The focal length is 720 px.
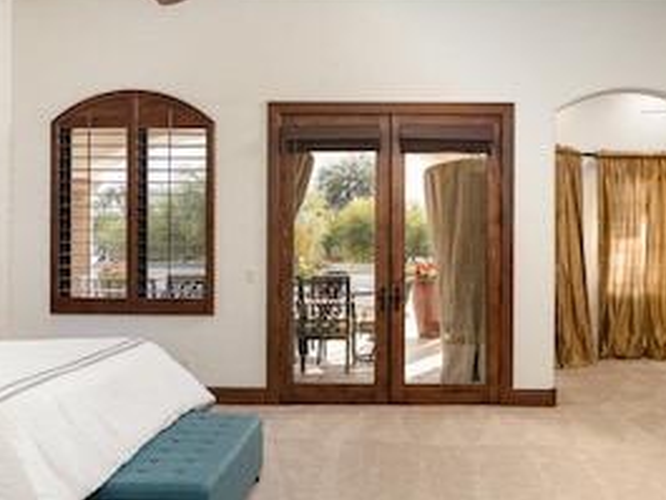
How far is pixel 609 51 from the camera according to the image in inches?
227

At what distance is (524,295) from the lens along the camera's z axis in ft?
19.1

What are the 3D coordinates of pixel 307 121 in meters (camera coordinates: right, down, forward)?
(-0.19, -1.06, 5.97)

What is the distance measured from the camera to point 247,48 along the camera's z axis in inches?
236

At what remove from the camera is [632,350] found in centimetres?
810

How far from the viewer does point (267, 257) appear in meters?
5.97

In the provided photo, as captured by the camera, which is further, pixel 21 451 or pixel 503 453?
pixel 503 453

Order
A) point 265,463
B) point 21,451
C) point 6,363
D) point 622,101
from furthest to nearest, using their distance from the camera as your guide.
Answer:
point 622,101
point 265,463
point 6,363
point 21,451

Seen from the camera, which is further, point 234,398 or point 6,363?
point 234,398

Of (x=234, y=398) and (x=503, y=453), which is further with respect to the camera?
(x=234, y=398)

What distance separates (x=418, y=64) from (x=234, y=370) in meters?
2.94

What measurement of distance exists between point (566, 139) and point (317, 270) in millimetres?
3901

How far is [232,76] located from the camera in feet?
19.7

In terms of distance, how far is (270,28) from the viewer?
5.99m

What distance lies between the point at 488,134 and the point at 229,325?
2.65 m

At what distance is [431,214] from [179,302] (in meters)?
2.19

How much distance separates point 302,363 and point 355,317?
58cm

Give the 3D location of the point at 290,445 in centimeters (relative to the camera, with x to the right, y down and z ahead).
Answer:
(-26, 127, 475)

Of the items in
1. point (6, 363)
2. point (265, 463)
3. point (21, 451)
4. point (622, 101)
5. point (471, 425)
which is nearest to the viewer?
point (21, 451)

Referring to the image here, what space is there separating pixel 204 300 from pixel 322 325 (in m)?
0.99

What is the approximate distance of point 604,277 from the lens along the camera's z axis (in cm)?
820

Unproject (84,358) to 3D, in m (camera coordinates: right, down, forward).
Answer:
(-1.20, 0.53, 3.63)

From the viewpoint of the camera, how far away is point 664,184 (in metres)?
8.15
